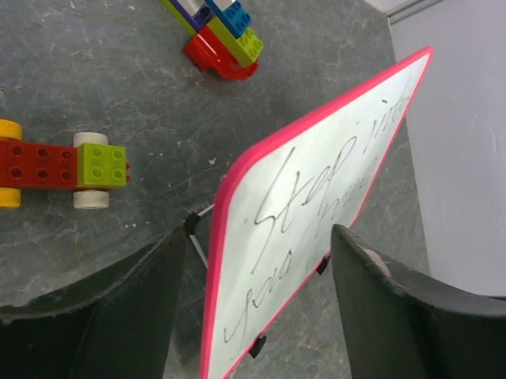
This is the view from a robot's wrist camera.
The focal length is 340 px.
Which way should the toy block car @ 9,165 slide to get farther from the centre of the photo, left or right?
left
If the goal is to get the toy block car @ 9,165 nearer the photo's vertical midline, should I tap its right or left side?
left
